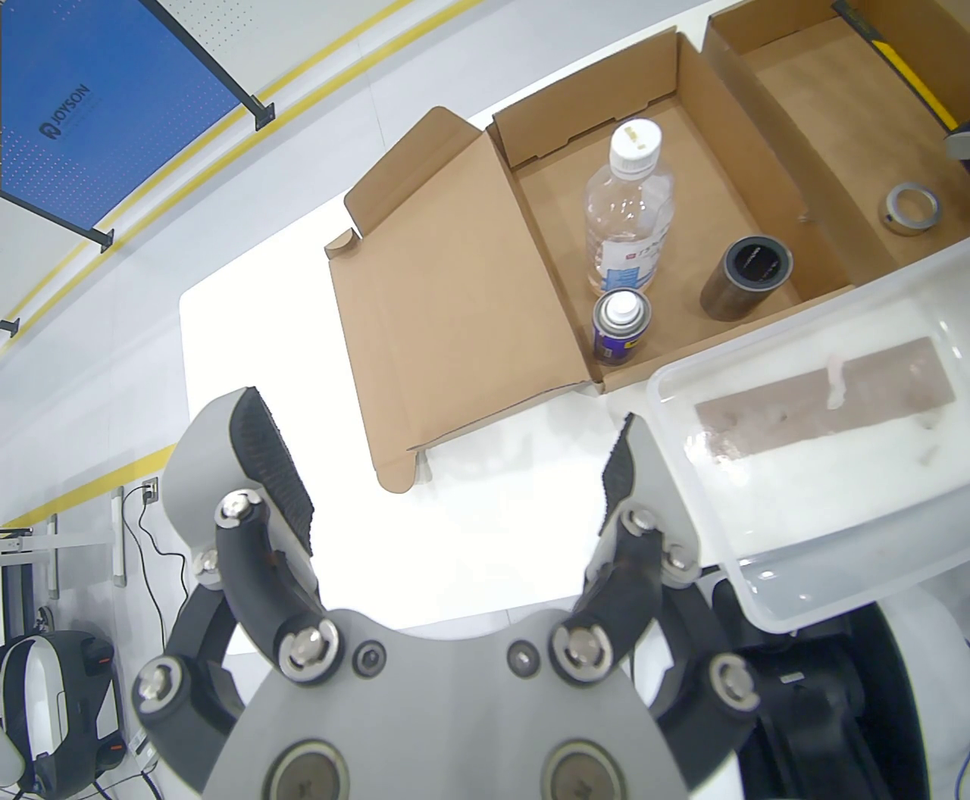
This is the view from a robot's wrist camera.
The breadth of the dark cylinder is about 5 centimetres.
distance from the small can located at (x=621, y=315) to the dark cylinder located at (x=755, y=265) is roughly 14 centimetres
